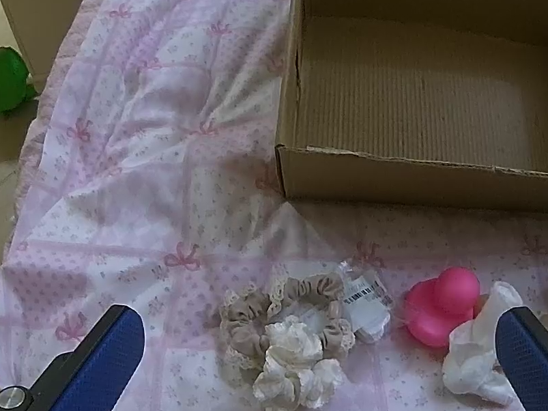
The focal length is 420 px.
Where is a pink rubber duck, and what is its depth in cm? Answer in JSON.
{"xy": [439, 304], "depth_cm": 23.3}
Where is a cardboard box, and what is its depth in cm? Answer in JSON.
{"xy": [447, 76], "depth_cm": 35.5}
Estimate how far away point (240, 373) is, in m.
0.22
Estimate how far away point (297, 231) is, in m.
0.28
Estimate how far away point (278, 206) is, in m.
0.30
